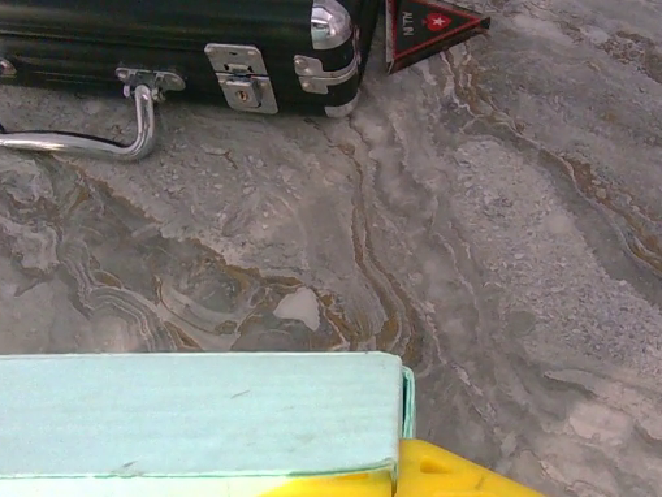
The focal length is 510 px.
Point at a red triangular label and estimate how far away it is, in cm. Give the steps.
Location: (425, 25)
Opposite edges: (386, 29), (487, 29)
Size in pixels = 487 - 386 = 101 px
Real size ≈ 5.9 cm
Distance = focal length · real size / size in pixels = 510 · 5.9 / 101 = 29.8 cm
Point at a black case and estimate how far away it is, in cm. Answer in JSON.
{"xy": [249, 38], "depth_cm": 22.6}
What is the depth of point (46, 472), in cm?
7.8
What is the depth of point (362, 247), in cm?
24.0
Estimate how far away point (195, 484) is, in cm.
7.6
